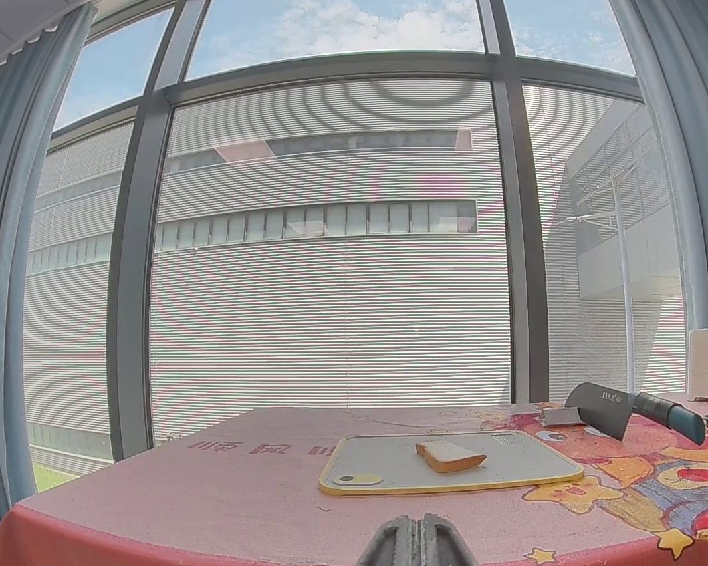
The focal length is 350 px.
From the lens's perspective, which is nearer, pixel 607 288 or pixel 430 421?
pixel 430 421

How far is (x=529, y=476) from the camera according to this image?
0.262 m

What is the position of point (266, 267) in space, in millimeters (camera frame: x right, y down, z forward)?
(-313, -58, 1265)

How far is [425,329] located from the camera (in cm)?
113.0

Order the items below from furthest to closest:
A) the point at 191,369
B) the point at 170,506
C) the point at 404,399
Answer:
the point at 191,369 > the point at 404,399 > the point at 170,506

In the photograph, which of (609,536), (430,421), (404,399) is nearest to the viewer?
(609,536)

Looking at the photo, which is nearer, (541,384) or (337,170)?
(541,384)

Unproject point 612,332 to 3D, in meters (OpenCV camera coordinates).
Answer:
(0.872, 0.142, 0.989)

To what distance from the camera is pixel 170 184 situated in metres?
1.420

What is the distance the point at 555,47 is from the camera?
48.49 inches

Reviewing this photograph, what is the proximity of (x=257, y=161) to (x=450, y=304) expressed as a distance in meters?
0.909

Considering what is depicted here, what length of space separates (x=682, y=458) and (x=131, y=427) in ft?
5.062

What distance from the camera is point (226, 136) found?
55.37 inches

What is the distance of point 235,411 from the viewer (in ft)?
3.924

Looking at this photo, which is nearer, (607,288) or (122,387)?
(607,288)

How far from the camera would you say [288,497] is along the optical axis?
0.267 meters

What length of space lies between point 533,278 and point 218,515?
3.391ft

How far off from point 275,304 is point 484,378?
0.759 metres

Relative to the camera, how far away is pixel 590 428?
1.377 ft

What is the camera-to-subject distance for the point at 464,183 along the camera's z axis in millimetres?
1200

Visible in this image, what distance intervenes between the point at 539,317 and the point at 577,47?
49.12 inches

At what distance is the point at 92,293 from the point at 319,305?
40.38 inches

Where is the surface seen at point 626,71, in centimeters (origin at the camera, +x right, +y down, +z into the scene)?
(111.7, -98.4, 115.4)
